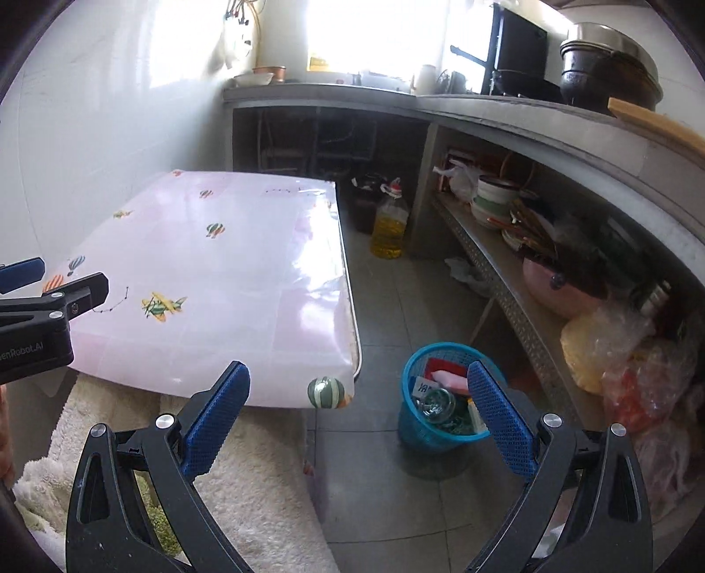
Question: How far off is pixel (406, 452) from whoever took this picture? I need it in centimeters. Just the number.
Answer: 58.5

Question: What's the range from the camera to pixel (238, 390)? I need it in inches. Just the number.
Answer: 3.8

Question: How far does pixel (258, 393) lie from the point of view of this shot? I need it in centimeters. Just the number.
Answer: 19.6

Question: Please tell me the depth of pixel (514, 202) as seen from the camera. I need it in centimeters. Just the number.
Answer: 58.5

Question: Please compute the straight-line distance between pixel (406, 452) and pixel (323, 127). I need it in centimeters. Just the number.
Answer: 157.8

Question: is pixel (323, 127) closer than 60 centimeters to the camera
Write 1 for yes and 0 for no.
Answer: 0

